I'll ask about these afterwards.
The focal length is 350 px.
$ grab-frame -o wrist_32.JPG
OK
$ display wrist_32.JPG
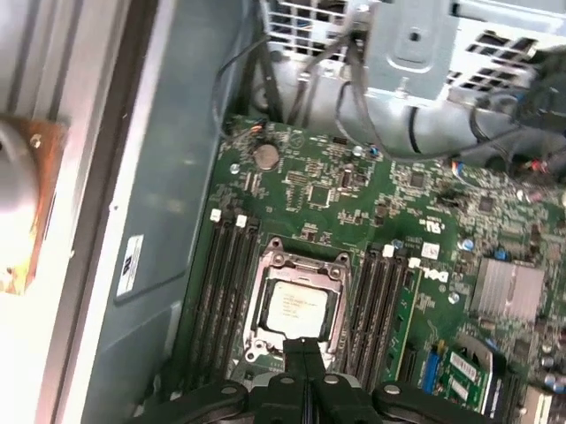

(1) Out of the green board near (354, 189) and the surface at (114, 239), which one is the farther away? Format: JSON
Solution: {"result": "green board near (354, 189)"}
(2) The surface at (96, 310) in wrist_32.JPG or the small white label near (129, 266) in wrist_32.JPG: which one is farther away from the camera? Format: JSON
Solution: {"result": "small white label near (129, 266) in wrist_32.JPG"}
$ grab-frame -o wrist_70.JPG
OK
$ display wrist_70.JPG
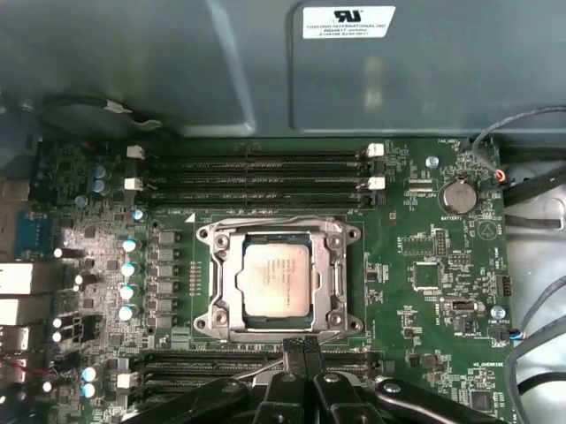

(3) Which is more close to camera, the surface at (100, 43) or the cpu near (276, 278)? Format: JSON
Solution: {"result": "surface at (100, 43)"}
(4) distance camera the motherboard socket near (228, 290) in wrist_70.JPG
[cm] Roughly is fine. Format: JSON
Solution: {"result_cm": 21}
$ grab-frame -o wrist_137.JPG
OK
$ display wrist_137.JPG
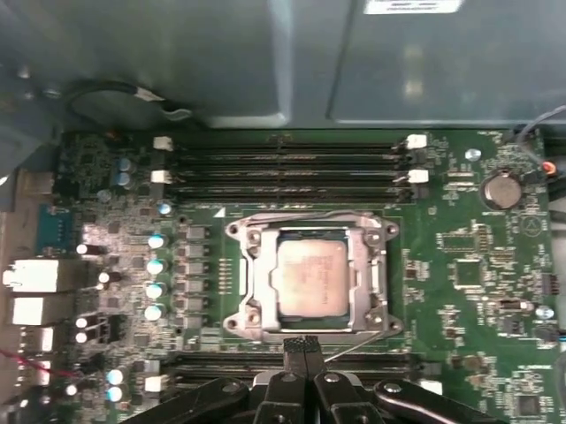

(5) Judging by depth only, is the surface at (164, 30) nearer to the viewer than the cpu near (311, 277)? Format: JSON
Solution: {"result": true}
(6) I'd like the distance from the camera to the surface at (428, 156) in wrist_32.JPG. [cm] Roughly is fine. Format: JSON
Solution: {"result_cm": 27}
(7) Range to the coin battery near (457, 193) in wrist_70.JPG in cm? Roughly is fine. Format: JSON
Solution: {"result_cm": 22}
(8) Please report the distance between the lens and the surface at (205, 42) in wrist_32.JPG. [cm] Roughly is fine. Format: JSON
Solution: {"result_cm": 22}
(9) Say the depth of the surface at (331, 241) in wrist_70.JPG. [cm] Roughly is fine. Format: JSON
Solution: {"result_cm": 21}
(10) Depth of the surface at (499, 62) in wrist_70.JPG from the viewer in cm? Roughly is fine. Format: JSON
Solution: {"result_cm": 14}
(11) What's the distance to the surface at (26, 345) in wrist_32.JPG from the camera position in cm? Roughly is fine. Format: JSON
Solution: {"result_cm": 31}
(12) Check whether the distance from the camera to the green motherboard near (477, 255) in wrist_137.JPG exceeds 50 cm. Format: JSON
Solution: {"result": false}
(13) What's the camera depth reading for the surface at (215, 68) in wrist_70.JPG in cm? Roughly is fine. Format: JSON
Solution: {"result_cm": 15}
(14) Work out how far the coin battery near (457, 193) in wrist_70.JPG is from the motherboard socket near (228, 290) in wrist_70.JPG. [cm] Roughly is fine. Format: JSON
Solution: {"result_cm": 15}
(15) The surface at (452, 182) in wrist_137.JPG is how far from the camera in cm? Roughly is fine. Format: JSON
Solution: {"result_cm": 21}
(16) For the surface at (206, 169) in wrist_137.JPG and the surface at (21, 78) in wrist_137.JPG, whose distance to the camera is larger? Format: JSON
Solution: {"result": "surface at (206, 169) in wrist_137.JPG"}
